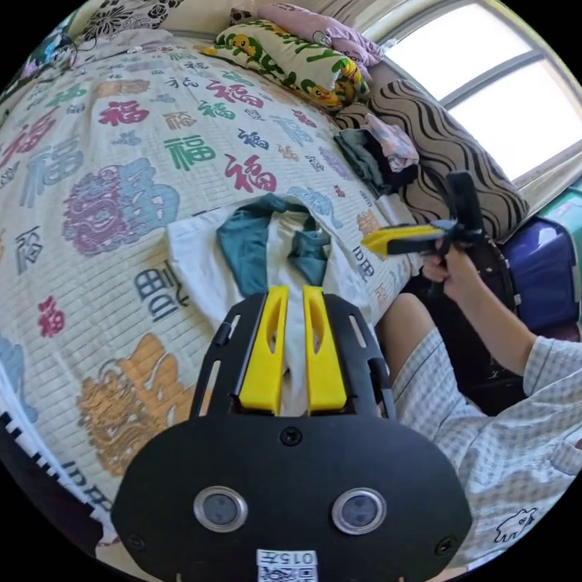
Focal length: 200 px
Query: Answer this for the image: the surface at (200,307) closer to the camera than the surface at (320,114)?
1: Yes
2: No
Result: 1
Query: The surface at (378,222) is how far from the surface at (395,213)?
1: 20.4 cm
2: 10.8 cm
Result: 1
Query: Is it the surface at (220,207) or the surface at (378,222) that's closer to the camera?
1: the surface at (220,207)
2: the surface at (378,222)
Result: 1
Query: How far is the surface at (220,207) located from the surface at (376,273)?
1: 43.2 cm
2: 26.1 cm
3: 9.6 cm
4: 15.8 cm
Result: 1
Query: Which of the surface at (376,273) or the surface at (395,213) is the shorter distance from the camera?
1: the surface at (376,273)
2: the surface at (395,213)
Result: 1
